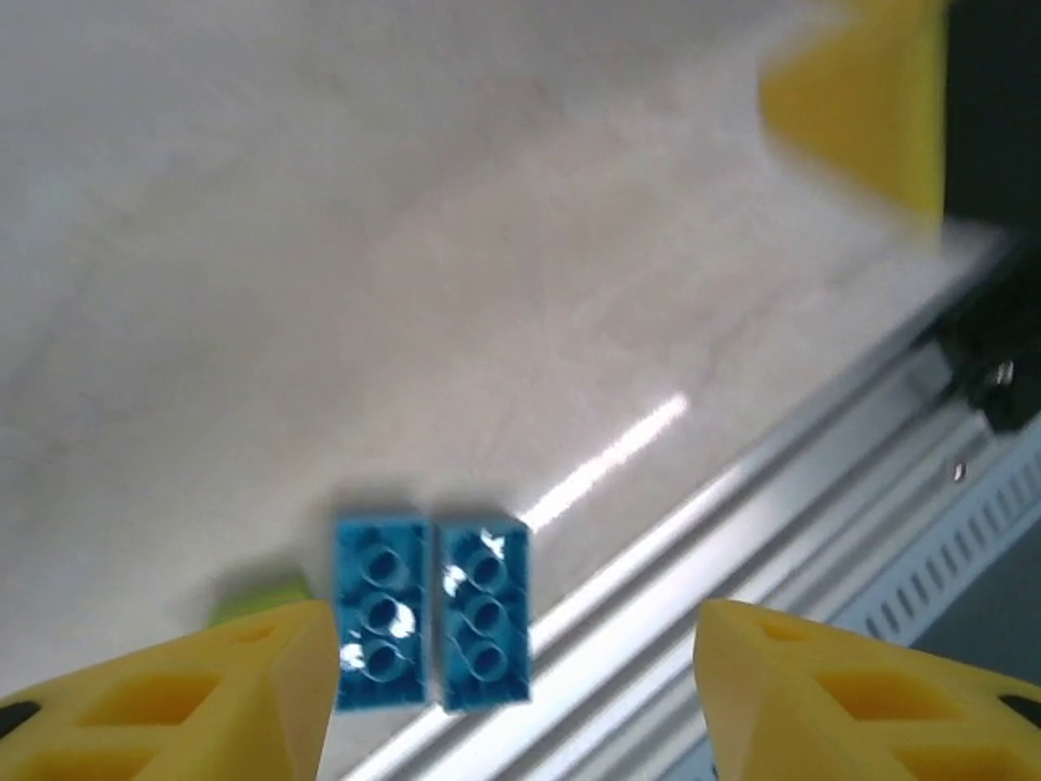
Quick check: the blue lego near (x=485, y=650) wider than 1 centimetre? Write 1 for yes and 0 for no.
1
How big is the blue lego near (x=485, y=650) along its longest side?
About 6.5 centimetres.
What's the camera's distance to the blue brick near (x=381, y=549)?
About 21.2 centimetres.
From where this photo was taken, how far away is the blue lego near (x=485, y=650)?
About 22.5 centimetres.
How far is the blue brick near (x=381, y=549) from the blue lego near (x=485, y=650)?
About 5.3 centimetres.
